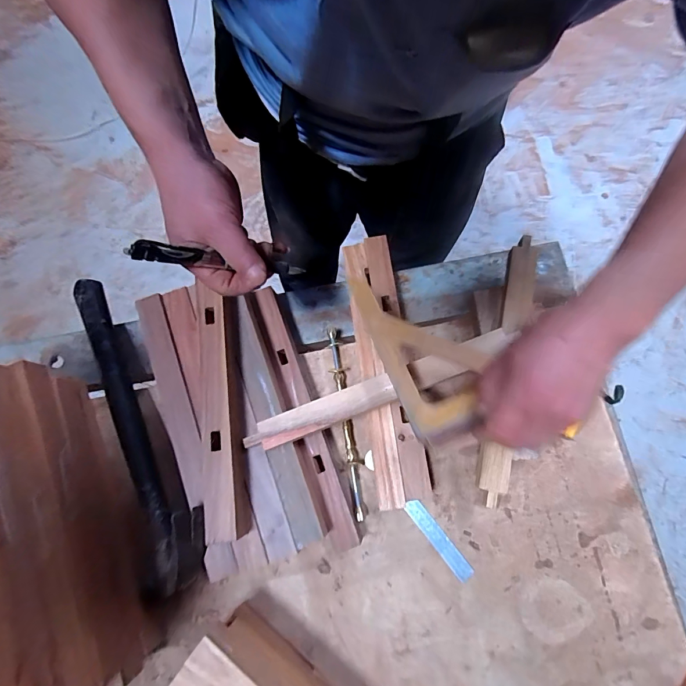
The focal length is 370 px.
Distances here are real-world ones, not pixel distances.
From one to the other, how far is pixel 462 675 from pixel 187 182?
0.547m

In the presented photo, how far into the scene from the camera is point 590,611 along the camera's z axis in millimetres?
369

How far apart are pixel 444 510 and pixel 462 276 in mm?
302

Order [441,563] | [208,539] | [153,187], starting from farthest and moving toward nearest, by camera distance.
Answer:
[153,187] > [441,563] > [208,539]

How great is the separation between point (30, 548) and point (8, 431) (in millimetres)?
112

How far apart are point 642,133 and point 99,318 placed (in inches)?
68.01

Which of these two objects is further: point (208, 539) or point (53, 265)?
point (53, 265)

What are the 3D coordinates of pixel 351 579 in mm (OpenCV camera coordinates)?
(12, 271, 411)

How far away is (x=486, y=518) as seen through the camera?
1.336 feet

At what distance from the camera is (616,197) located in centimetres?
122.4

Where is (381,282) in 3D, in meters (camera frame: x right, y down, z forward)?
(0.051, -0.075, 0.465)

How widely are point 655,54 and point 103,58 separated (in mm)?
1872

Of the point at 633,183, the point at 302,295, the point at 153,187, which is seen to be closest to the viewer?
the point at 302,295

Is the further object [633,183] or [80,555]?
[633,183]

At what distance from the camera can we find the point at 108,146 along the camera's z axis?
1.519 meters

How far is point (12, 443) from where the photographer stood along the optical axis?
1.233 feet

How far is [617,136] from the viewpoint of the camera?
128.3cm

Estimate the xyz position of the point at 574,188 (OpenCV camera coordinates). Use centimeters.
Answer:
(83.2, -54.9, 126.9)

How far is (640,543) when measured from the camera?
1.235 feet

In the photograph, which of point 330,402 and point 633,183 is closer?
point 330,402

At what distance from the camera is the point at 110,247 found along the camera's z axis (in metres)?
1.364

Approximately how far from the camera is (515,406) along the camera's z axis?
0.275 metres

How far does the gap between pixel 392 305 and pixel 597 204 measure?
123.4 cm
